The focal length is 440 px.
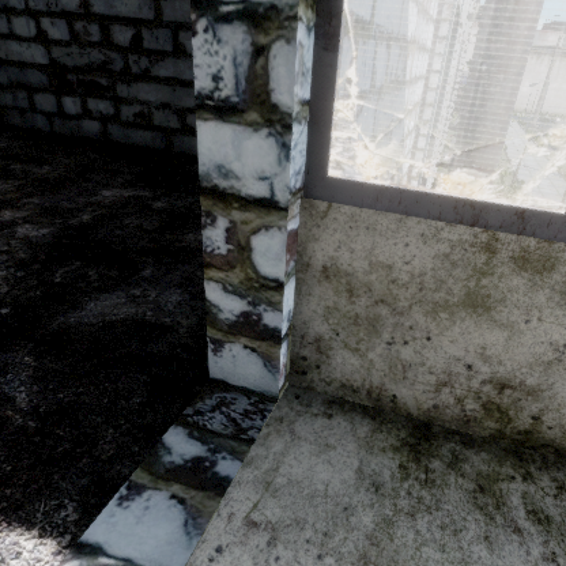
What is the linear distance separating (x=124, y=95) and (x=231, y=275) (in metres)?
4.45

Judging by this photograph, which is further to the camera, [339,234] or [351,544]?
[339,234]

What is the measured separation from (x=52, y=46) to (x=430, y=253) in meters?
5.52

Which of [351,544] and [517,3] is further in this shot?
[517,3]

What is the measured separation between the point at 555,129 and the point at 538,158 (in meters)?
22.1

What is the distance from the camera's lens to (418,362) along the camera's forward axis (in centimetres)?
153

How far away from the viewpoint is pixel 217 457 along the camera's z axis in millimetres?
1448

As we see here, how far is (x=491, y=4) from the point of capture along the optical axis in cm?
1669

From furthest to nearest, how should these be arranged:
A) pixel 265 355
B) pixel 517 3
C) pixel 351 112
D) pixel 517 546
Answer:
pixel 517 3 > pixel 351 112 > pixel 265 355 > pixel 517 546

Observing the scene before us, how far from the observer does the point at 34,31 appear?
5.19 metres

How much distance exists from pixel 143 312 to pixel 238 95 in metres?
1.31

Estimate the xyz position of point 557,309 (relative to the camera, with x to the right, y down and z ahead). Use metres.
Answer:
(0.84, 0.08, 1.27)

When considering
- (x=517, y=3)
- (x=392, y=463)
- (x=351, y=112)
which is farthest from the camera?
(x=517, y=3)

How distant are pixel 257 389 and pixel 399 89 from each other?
8.05 ft

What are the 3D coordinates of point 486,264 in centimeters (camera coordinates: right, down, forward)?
(63, -5, 130)

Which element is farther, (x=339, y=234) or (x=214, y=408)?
(x=214, y=408)

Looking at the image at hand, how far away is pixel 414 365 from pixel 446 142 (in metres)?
38.9

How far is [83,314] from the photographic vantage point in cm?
218

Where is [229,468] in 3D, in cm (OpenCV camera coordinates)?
(-17, 60, 141)

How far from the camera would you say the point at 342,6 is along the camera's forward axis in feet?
3.79

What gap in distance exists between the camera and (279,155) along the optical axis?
1276mm

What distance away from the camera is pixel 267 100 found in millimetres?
1221

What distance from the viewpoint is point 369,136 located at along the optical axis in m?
2.37
